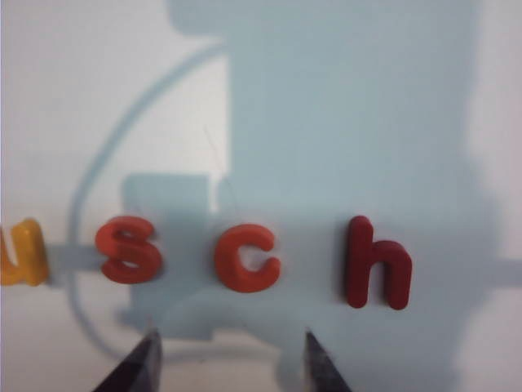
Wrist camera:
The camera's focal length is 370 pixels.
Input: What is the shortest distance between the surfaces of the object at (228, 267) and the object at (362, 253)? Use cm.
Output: roughly 2.2 cm
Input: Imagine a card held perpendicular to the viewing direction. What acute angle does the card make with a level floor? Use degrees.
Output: roughly 17 deg
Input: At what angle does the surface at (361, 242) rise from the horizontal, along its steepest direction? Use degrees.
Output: roughly 9 deg
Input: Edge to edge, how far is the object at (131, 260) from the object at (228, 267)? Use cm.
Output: roughly 1.9 cm
